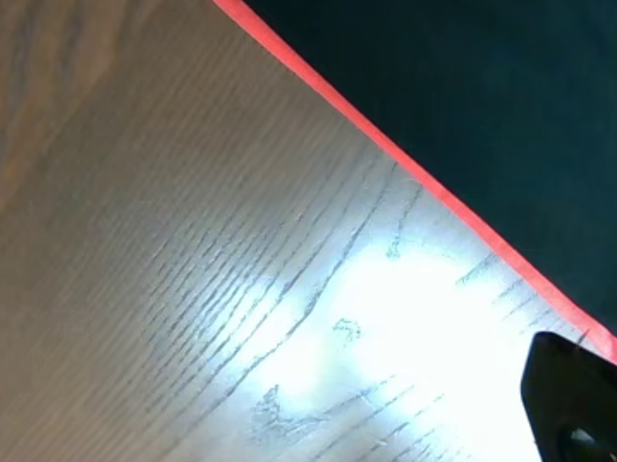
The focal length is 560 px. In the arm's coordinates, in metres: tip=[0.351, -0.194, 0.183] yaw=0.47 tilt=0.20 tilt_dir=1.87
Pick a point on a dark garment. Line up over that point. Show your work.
Dark garment: pixel (545, 16)
Where the gripper would land: (232, 160)
Offset right in the image: about 0.148 m
Offset up in the image: about 0.072 m
Image right, in the arm's axes = (cos(yaw), sin(yaw)) = (cos(0.47), sin(0.47)) = (0.892, 0.453)
Image up, in the arm's axes = (-sin(yaw), cos(yaw)) = (-0.453, 0.892)
Move = offset right * image right + offset up * image up = 0.148 * (0.892, 0.453) + 0.072 * (-0.453, 0.892) = (0.099, 0.131) m
New position = tip + move = (0.351, -0.194) + (0.099, 0.131) = (0.450, -0.063) m
Distance to move = sqrt(0.099^2 + 0.131^2) = 0.164 m
Already lined up (within 0.02 m)? 0.164 >= 0.02, so no
